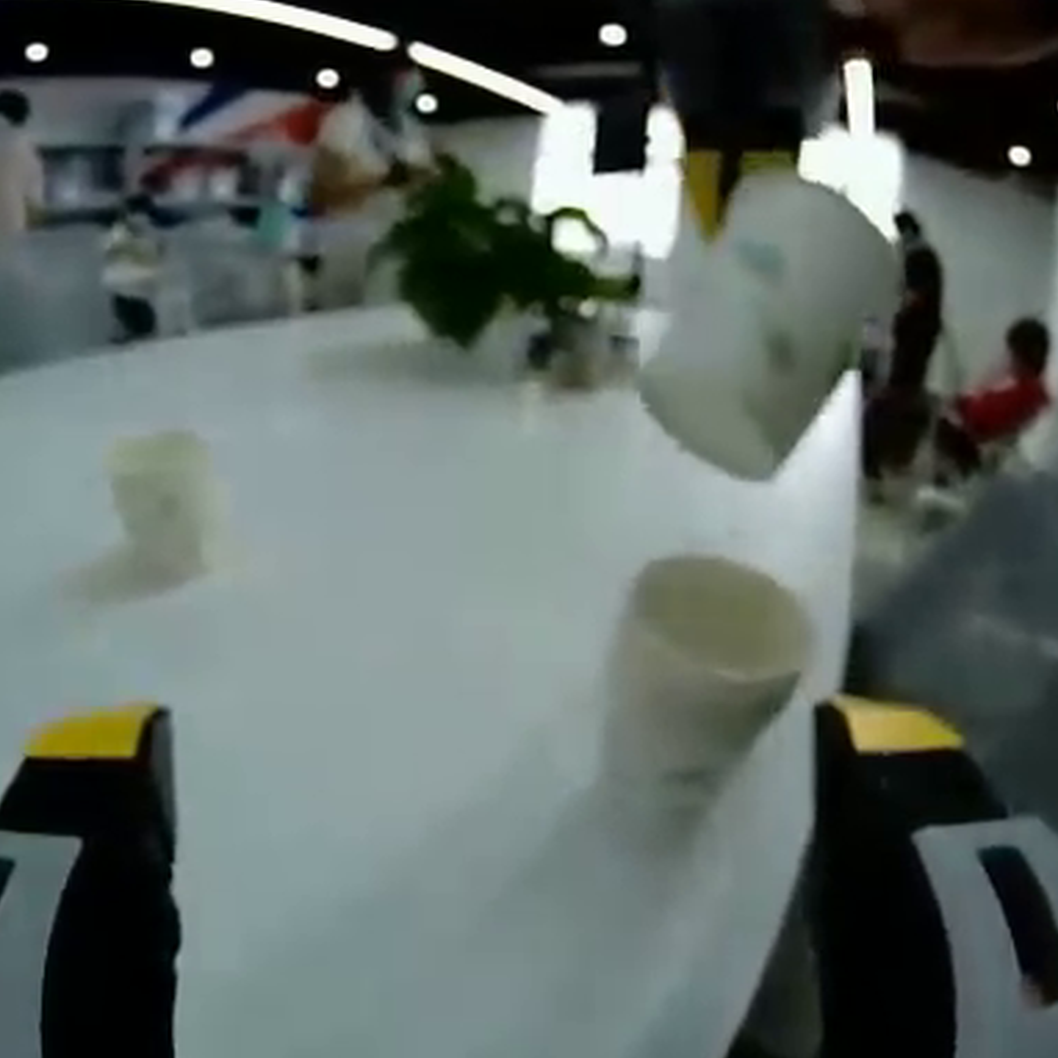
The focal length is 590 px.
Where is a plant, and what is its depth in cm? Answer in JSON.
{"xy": [469, 253], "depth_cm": 77.5}
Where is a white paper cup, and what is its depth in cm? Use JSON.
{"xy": [710, 655], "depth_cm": 17.4}
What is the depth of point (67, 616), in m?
0.294
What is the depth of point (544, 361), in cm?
95.5
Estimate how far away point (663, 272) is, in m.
4.851
